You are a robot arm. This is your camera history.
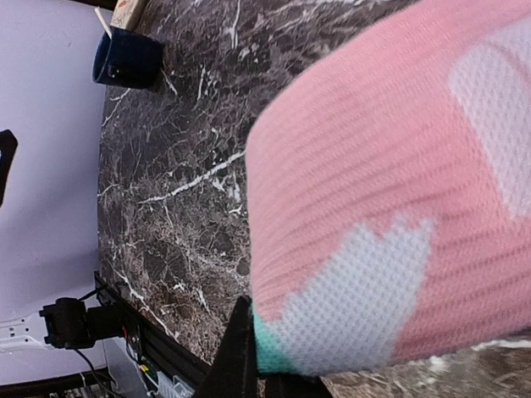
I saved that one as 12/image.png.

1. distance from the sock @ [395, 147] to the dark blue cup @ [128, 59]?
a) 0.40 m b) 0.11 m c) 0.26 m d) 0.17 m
a) 0.40 m
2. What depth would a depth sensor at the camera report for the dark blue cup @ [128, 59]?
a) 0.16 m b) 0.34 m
b) 0.34 m
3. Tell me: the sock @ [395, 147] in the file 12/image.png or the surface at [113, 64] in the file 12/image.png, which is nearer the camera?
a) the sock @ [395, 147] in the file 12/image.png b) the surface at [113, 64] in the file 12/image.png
a) the sock @ [395, 147] in the file 12/image.png
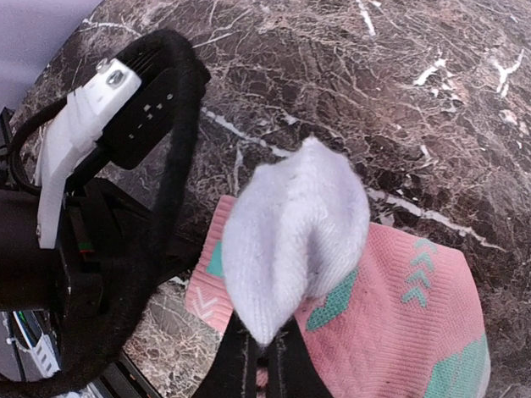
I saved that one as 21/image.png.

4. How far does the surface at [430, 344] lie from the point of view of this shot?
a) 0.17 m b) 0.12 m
b) 0.12 m
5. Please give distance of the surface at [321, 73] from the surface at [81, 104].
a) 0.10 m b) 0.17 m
b) 0.17 m
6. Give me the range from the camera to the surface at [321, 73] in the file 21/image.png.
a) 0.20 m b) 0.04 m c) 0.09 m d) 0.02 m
a) 0.20 m
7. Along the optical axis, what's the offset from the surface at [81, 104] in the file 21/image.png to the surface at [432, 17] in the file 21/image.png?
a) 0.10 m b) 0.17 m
a) 0.10 m
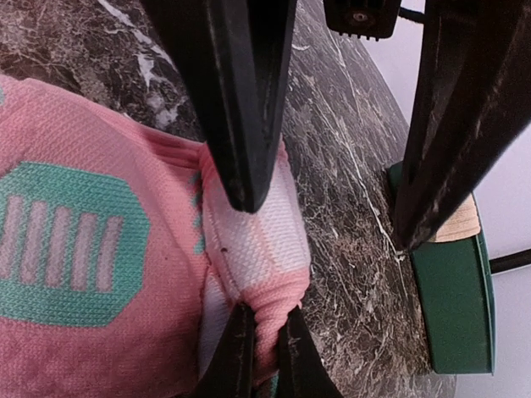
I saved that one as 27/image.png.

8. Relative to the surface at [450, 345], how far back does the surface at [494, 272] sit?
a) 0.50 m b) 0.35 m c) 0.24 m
b) 0.35 m
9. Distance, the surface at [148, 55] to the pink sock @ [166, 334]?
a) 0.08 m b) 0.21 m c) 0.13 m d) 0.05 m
c) 0.13 m
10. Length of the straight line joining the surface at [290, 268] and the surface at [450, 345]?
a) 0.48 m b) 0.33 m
b) 0.33 m
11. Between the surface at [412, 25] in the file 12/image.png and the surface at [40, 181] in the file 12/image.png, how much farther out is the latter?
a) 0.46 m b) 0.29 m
a) 0.46 m
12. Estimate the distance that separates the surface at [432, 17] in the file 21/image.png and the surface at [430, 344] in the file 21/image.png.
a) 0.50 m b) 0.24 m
b) 0.24 m
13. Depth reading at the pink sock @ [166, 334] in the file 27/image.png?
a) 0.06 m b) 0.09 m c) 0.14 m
b) 0.09 m
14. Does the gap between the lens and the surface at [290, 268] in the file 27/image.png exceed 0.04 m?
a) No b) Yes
b) Yes
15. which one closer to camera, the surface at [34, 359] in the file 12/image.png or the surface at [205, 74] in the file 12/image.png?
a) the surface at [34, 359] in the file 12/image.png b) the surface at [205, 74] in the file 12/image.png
b) the surface at [205, 74] in the file 12/image.png
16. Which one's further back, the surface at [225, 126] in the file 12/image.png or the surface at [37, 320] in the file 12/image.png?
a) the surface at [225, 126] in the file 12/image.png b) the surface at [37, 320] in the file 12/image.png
b) the surface at [37, 320] in the file 12/image.png
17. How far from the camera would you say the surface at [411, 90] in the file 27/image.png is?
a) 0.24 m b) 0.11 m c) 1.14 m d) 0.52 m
d) 0.52 m
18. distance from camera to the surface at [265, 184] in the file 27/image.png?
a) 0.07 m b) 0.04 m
a) 0.07 m
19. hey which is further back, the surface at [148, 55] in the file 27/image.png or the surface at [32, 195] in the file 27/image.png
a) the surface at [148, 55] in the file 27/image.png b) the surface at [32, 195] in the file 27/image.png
a) the surface at [148, 55] in the file 27/image.png
